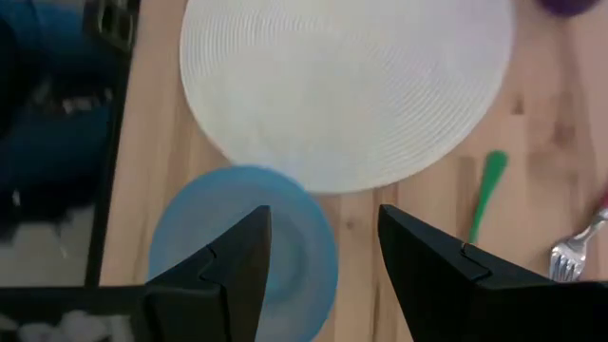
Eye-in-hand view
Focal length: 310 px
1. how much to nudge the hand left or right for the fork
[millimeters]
right by 229 mm
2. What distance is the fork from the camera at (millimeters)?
approx. 275 mm
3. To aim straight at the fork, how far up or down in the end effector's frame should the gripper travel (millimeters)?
down by 111 mm
